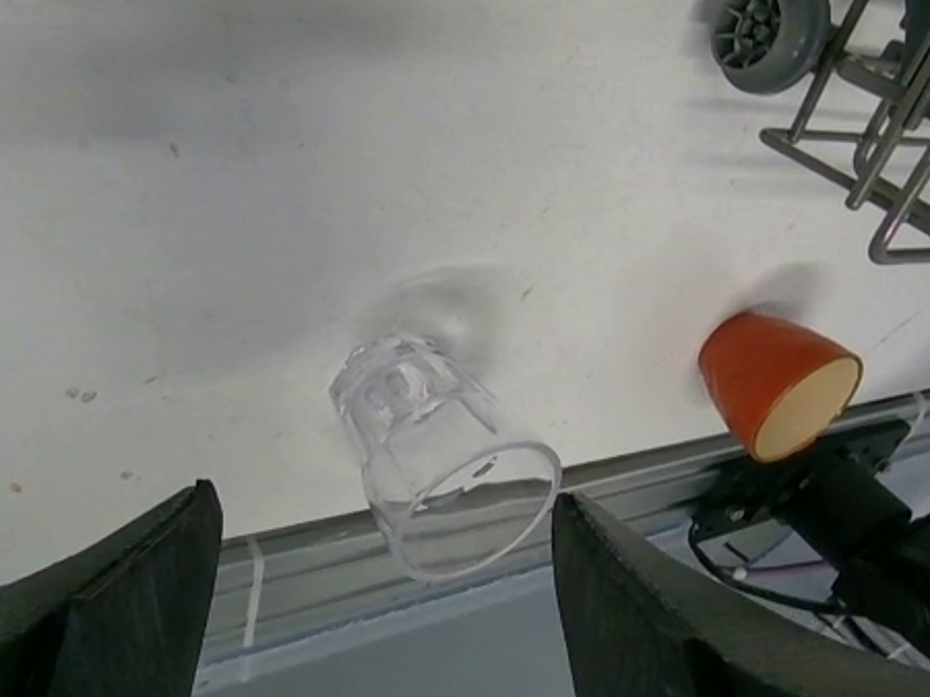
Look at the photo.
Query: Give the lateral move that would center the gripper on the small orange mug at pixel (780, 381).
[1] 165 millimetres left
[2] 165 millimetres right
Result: [2] 165 millimetres right
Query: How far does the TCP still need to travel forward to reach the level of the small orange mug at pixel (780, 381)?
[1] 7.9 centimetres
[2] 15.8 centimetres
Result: [2] 15.8 centimetres
